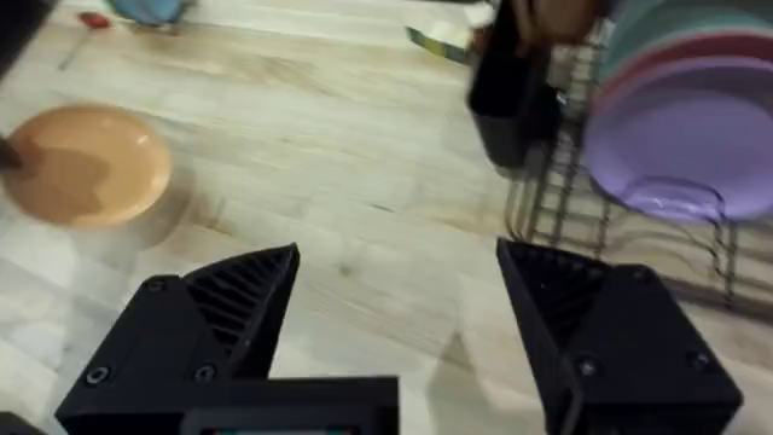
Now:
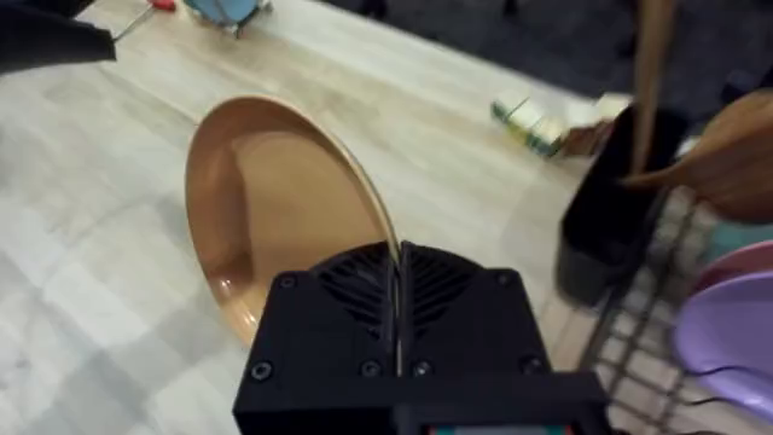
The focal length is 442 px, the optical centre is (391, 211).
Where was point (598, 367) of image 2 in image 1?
[540, 218]
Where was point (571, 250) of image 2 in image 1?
[480, 119]
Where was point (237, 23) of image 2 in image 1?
[168, 21]
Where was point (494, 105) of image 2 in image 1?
[409, 29]
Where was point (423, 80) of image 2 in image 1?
[346, 26]
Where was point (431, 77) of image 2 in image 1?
[353, 22]
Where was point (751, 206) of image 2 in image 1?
[582, 26]
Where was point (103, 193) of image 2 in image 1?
hidden
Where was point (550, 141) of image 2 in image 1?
[462, 44]
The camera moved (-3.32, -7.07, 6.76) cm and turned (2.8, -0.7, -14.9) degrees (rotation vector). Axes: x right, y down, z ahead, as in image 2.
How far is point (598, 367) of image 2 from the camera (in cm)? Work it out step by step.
In image 1: (540, 218)
Lens distortion: small
Without the rotation = (540, 218) rotated by (-2.8, 0.7, 14.9) degrees = (537, 279)
Parallax in y = 279 - 367 = -88 px
Pixels from centre = 279 - 211 = 68 px
Depth = (focal length · move down - pixels from centre · move ahead) / parallax = (442 · (-7.07) - 68 · 6.76) / (-88) = (-3124.94 - 459.68) / (-88) = -3584.62 / (-88) = 40.7 cm
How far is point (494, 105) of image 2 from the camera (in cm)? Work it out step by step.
In image 1: (409, 29)
Lens distortion: small
Without the rotation = (409, 29) rotated by (-2.8, 0.7, 14.9) degrees = (457, 65)
Parallax in y = 65 - 105 = -40 px
Pixels from centre = 65 - 211 = -146 px
Depth = (focal length · move down - pixels from centre · move ahead) / parallax = (442 · (-7.07) - (-146) · 6.76) / (-40) = (-3124.94 - (-986.96)) / (-40) = -2137.98 / (-40) = 53.4 cm
